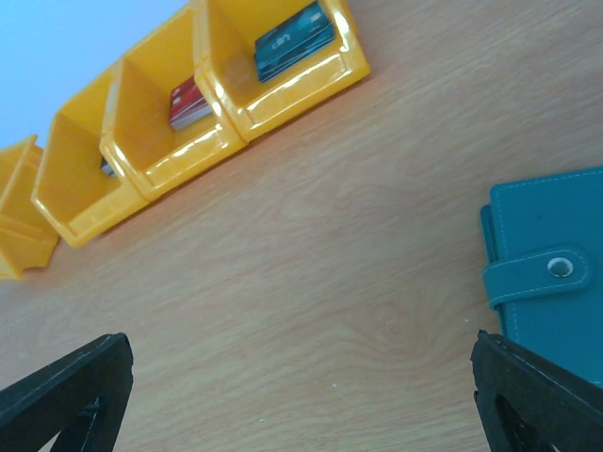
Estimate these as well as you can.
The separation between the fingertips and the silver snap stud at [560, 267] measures 5.7 inches.
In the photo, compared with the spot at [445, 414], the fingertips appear higher.
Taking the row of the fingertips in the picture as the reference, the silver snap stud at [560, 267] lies above it.
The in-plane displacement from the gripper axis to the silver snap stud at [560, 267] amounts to 4.8 inches right and 0.8 inches down.
